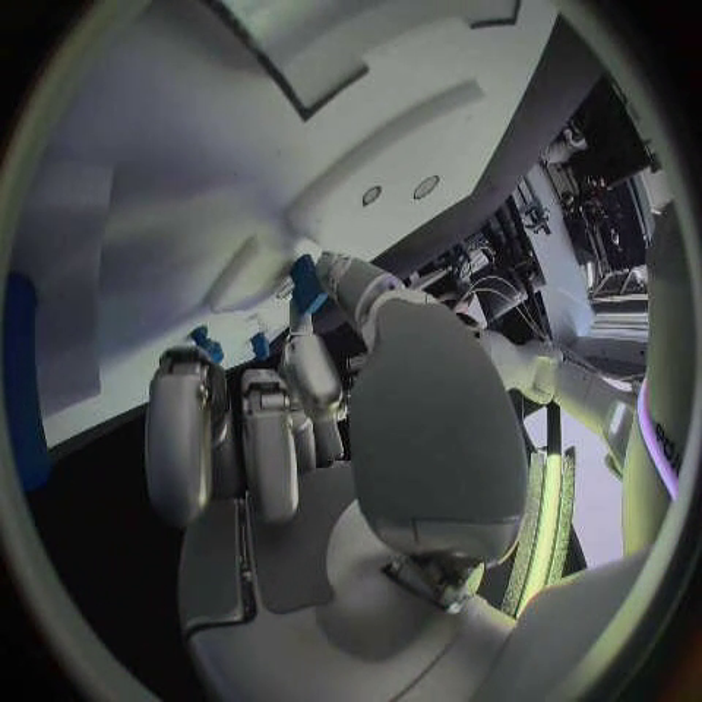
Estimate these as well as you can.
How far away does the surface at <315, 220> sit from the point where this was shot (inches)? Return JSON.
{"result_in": 3.6}
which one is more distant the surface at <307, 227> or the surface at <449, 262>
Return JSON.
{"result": "surface at <449, 262>"}
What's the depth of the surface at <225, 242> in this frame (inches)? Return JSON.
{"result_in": 3.1}
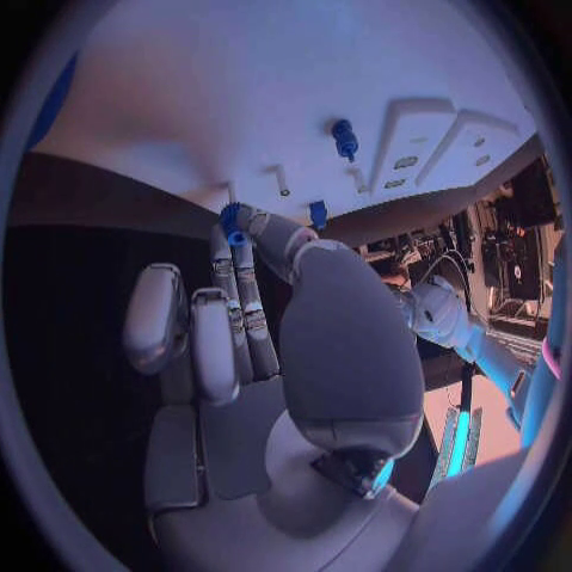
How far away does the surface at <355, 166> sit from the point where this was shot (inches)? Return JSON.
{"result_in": 5.0}
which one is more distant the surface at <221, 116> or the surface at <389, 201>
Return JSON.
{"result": "surface at <389, 201>"}
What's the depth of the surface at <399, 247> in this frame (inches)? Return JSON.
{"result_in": 49.3}
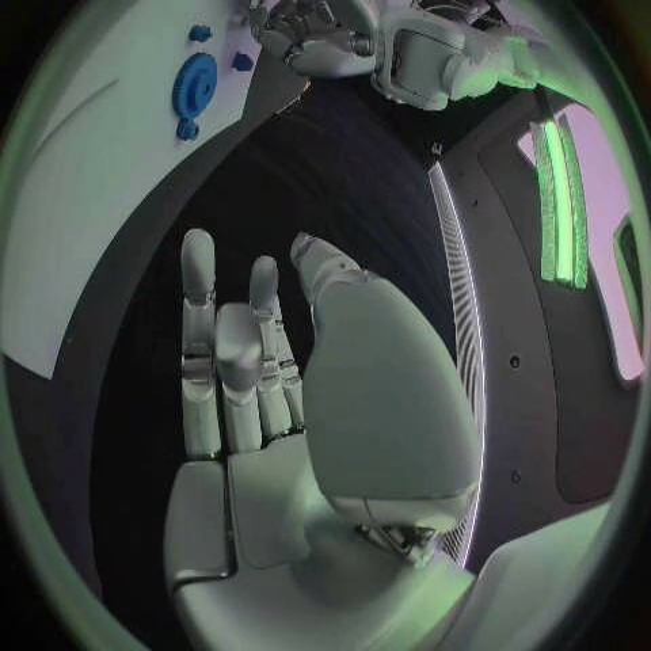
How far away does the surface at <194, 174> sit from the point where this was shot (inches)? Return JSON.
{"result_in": 8.2}
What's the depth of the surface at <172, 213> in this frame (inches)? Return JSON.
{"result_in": 8.0}
